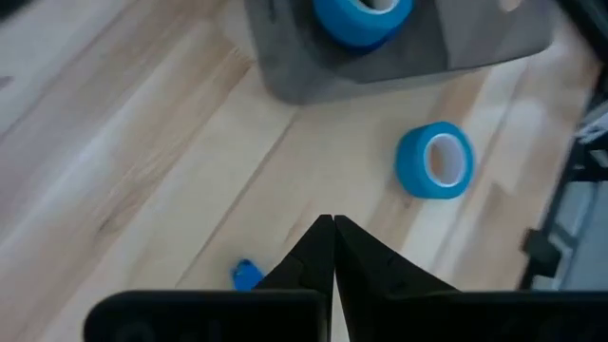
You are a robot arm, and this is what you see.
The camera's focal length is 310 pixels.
So how far away from us is the point at <32, 324> in this picture, in inches?
Answer: 6.3 inches.
Find the distance between the point at <185, 272> and the camera. Use inches.
Answer: 7.5 inches.
the depth at the point at <200, 43>, in inches?
Answer: 7.9 inches.
